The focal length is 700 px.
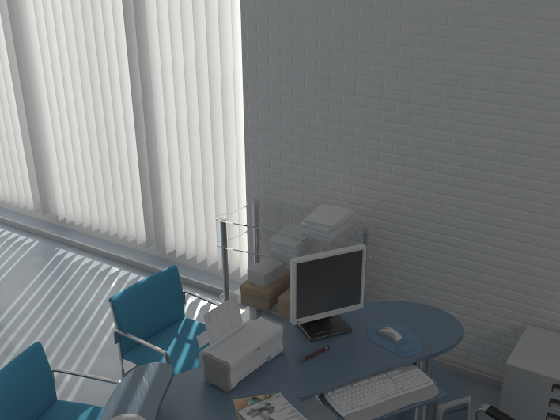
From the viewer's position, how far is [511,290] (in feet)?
12.7

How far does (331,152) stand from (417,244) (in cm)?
75

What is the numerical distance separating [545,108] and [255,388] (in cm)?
195

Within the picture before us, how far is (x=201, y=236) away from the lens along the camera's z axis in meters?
5.19

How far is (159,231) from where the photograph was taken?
5.40 metres

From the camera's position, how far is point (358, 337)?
323 cm

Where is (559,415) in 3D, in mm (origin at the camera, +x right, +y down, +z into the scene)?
(1391, 1023, 3449)

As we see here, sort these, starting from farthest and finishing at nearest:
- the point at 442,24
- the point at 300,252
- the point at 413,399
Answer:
the point at 300,252 > the point at 442,24 > the point at 413,399

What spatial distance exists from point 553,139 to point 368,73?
104cm

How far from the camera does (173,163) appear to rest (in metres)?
5.06

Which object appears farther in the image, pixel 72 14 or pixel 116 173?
pixel 116 173

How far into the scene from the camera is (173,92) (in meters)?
4.91

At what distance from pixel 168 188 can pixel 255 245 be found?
1.18m

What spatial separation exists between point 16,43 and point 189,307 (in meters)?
2.49

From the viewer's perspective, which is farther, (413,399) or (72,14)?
(72,14)

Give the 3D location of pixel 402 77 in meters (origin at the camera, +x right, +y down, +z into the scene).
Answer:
(0.66, -0.71, 3.81)

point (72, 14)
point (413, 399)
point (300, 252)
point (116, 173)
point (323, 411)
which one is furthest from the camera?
point (116, 173)

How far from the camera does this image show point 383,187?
13.5 ft

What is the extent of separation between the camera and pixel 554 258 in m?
3.68

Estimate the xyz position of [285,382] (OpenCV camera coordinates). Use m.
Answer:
(0.02, 0.73, 2.92)

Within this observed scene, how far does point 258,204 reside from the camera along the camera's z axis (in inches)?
177

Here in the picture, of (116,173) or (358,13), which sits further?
(116,173)

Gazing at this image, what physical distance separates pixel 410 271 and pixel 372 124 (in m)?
0.91
